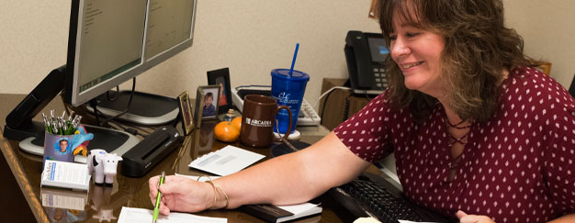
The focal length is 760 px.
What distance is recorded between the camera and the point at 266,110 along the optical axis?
1.95 m

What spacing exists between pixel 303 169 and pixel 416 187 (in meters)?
0.26

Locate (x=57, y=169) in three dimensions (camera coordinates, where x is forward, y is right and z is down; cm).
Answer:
(151, -47, 12)

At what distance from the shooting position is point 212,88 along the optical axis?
7.05 ft

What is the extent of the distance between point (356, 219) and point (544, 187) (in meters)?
0.42

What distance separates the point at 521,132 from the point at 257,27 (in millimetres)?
1323

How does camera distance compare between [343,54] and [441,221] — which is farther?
[343,54]

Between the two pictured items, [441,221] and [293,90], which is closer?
[441,221]

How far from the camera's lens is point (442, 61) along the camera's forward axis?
1.53 m

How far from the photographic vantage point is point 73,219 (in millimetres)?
1362

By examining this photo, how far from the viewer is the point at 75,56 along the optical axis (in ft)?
5.25

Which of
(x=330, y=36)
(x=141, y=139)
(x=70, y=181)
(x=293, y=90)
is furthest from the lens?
(x=330, y=36)

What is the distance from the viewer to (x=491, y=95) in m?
1.54

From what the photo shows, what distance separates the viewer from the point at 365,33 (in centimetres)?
272

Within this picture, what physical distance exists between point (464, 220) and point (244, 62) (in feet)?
4.63

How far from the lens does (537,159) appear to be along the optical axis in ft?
4.98

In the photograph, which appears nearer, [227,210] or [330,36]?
[227,210]

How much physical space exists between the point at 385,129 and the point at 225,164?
379 millimetres

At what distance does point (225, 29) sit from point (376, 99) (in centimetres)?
99

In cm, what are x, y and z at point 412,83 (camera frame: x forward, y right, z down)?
(155, 25, -5)

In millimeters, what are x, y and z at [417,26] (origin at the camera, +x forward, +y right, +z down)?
(1539, 256, -169)

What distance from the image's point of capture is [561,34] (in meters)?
2.89

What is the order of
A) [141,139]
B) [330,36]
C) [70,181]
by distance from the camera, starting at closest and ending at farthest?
[70,181]
[141,139]
[330,36]
